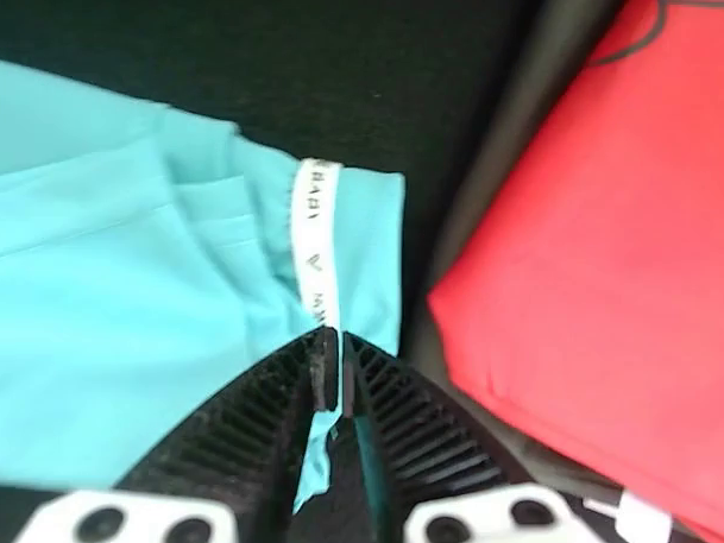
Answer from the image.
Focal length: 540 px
point (610, 229) z distance from camera: 13.5 centimetres
foreground pick, point (85, 414) vs point (467, 420): point (467, 420)
point (540, 382) distance from viewpoint: 13.6 centimetres
sensor-to-point (646, 336) distance: 13.7 centimetres
estimated 3D distance, point (610, 229) to point (646, 336): 2.8 centimetres
estimated depth of point (723, 398): 13.9 centimetres
